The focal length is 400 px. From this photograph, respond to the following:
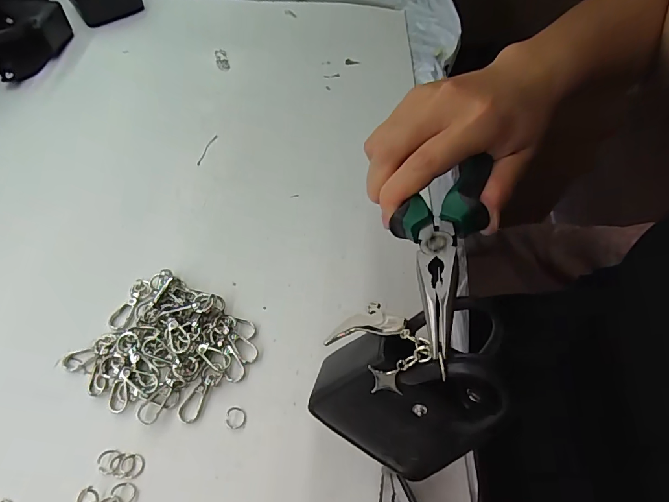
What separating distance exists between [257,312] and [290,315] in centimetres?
2.4

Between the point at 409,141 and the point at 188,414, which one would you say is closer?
the point at 409,141

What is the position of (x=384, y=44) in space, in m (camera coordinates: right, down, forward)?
(0.061, -0.255, 0.491)

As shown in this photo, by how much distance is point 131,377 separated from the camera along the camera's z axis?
0.251 metres

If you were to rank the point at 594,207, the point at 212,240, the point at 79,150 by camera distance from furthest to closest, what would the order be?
1. the point at 594,207
2. the point at 79,150
3. the point at 212,240

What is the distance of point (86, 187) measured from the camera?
35.1 centimetres

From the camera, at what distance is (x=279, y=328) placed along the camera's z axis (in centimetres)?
28.6

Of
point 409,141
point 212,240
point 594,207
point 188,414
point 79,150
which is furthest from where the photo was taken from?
point 594,207

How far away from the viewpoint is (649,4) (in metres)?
0.295

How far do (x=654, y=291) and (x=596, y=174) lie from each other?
1528 millimetres

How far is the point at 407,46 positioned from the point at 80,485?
0.530 meters

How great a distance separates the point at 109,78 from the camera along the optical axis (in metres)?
0.419

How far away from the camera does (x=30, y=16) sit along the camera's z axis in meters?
0.419

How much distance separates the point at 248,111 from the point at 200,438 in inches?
12.73

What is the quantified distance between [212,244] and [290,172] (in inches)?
3.95

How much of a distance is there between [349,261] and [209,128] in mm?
205

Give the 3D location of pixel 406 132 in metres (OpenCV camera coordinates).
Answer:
(0.040, -0.067, 0.224)

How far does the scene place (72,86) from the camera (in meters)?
0.414

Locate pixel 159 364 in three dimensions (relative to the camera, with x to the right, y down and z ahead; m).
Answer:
(-0.115, 0.074, 0.258)

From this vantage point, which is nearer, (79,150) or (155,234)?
(155,234)

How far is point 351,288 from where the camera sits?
0.304 meters

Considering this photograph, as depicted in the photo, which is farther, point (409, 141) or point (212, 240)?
point (212, 240)

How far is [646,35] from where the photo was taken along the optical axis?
29.2 cm
